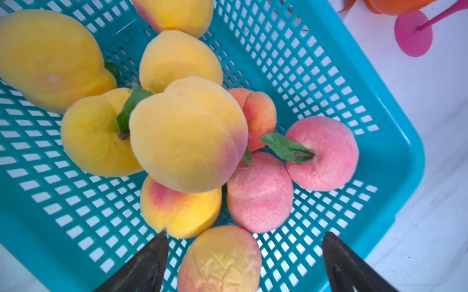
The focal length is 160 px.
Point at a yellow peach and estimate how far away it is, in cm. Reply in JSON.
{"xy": [186, 213], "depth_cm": 13.6}
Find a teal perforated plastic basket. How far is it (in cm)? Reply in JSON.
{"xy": [73, 228], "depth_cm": 11.6}
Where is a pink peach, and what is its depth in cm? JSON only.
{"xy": [325, 136], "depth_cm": 14.4}
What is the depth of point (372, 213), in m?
0.137
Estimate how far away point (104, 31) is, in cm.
18.7
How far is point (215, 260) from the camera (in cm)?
12.2
